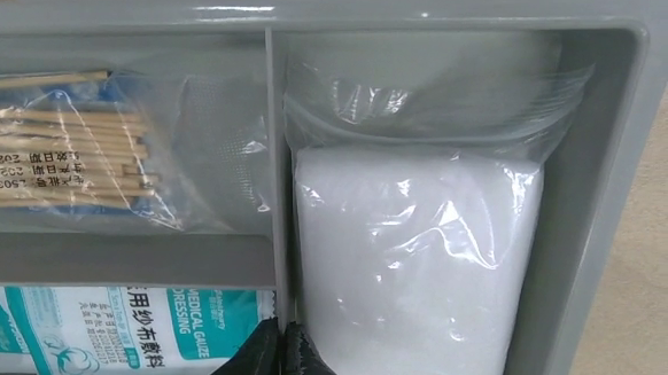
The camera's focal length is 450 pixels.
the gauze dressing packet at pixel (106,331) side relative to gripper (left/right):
left
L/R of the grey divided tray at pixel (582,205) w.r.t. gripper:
right
